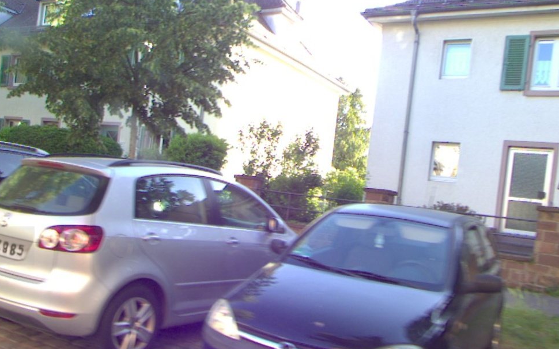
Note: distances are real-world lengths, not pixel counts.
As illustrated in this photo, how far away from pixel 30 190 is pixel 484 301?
3936 millimetres

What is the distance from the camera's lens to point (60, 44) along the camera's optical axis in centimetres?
967

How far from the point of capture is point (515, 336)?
649 cm

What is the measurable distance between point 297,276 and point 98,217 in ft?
5.05

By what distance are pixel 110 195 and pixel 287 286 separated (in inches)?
61.0

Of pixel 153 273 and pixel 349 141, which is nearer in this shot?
pixel 153 273

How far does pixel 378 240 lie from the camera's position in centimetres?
538

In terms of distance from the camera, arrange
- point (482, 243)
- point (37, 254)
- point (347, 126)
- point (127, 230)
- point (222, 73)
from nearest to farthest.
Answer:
point (37, 254)
point (127, 230)
point (482, 243)
point (222, 73)
point (347, 126)

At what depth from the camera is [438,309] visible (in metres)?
3.58

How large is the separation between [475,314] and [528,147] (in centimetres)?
1168

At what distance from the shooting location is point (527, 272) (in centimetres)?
1058

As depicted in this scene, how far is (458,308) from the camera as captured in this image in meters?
3.90

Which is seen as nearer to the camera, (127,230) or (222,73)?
(127,230)

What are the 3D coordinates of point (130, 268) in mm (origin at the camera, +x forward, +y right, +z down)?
(4312, -1152, 698)

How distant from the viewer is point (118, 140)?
70.8ft

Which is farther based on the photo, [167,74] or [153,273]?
[167,74]

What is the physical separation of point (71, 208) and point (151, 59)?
671 cm

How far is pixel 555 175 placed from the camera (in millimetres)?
14138

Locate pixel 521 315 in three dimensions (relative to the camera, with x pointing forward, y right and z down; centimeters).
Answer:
(763, 323, 182)

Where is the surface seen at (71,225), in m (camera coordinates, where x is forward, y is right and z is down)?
(4.10, -1.53, 0.36)

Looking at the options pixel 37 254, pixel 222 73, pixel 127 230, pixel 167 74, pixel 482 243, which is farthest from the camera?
pixel 222 73

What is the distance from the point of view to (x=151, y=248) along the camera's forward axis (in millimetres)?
4522

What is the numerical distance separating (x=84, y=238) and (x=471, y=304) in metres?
2.79
